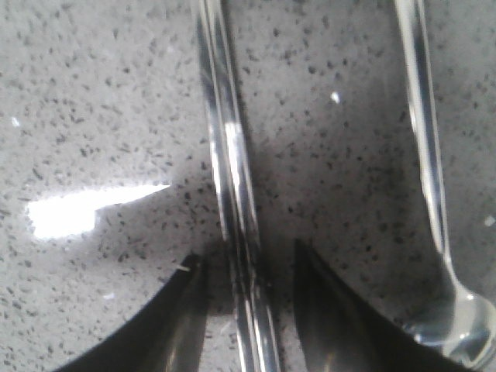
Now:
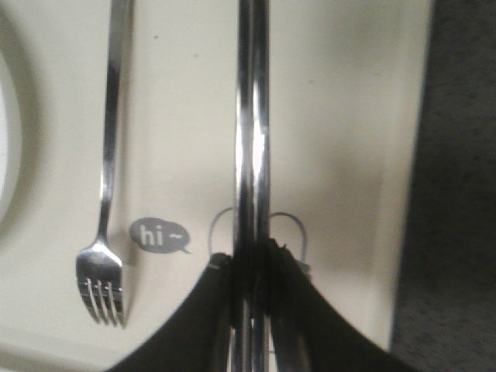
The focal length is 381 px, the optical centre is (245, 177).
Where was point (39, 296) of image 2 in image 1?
out of view
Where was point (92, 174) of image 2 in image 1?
out of view
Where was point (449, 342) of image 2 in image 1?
out of view
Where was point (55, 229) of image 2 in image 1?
out of view
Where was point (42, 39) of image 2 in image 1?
out of view
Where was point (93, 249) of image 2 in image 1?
out of view
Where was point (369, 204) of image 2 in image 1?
out of view
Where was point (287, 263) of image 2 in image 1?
on the gripper
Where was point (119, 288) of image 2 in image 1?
out of view
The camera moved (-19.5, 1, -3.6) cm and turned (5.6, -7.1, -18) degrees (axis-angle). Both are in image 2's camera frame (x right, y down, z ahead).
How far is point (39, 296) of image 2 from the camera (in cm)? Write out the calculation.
Match in image 1: out of view, so can't triangulate
Depth by eye ≈ 20.9 cm
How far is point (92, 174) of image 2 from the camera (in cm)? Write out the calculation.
Match in image 1: out of view, so can't triangulate
Depth by eye ≈ 19.6 cm
